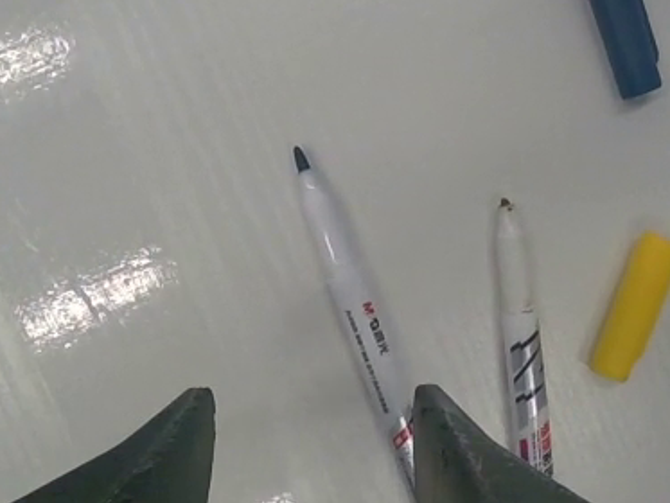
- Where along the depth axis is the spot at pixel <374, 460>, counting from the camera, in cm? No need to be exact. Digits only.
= 20
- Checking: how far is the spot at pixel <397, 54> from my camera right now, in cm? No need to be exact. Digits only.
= 19
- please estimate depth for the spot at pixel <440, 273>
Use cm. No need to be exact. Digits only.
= 19
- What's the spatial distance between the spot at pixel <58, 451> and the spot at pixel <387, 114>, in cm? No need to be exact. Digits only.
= 13
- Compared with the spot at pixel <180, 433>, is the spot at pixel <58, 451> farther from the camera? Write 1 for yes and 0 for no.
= 1
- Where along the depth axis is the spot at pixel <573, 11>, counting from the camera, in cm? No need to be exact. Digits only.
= 19
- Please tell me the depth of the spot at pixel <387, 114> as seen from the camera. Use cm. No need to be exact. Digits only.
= 19
